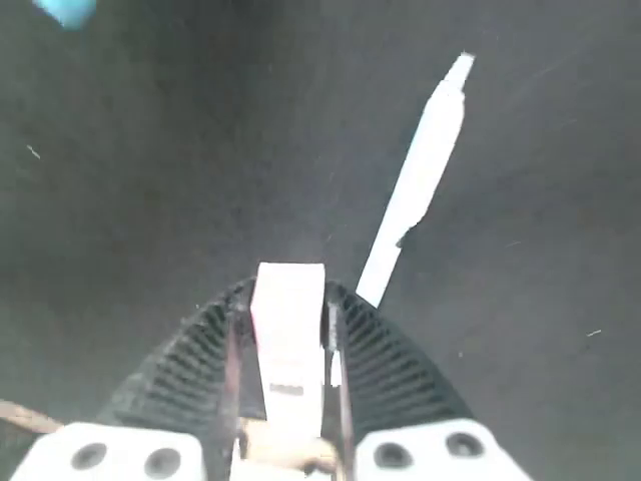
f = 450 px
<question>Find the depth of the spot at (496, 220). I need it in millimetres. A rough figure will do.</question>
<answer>roughly 197 millimetres</answer>
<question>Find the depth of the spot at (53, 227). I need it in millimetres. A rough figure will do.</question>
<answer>roughly 200 millimetres</answer>
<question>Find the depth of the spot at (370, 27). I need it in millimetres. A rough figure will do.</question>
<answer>roughly 168 millimetres</answer>
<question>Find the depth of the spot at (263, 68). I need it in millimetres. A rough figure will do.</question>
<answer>roughly 175 millimetres</answer>
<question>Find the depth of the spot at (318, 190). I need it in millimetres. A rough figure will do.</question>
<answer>roughly 194 millimetres</answer>
